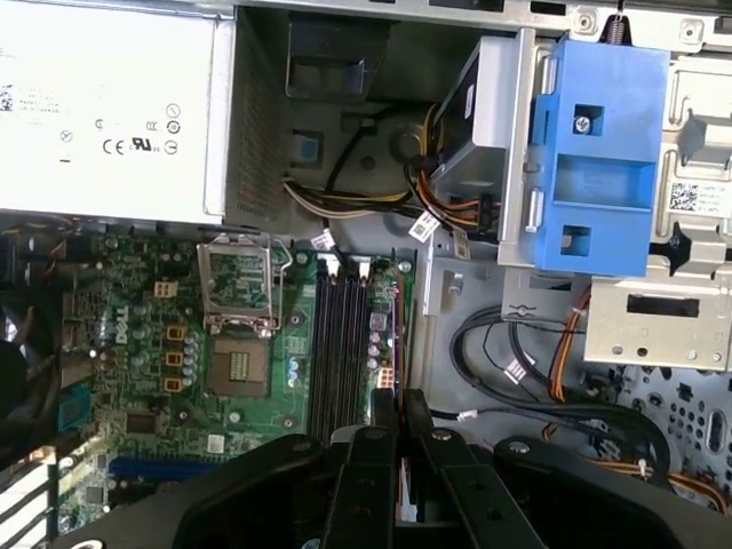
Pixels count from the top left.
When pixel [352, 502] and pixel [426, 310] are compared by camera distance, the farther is pixel [426, 310].
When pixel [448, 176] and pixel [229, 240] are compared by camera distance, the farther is pixel [229, 240].
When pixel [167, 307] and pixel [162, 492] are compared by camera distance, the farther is pixel [167, 307].
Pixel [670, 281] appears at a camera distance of 6.9 inches.
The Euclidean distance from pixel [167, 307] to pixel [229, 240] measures 2.9 inches.
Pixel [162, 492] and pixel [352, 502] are 1.5 inches apart.
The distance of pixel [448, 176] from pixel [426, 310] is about 4.5 inches.
